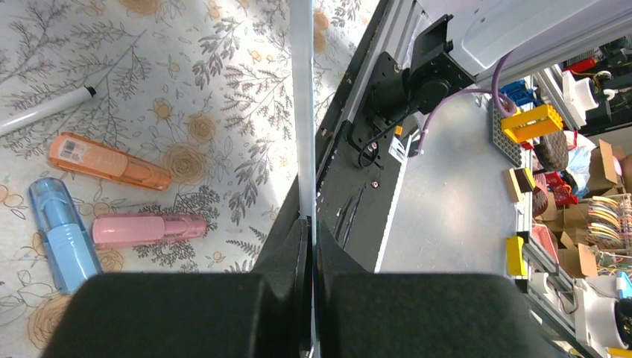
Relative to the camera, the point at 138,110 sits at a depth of 11 inches.
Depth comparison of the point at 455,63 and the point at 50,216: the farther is the point at 455,63.
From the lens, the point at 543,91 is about 43 inches away.
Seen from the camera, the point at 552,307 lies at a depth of 27 inches.
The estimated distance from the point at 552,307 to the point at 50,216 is 34 inches.
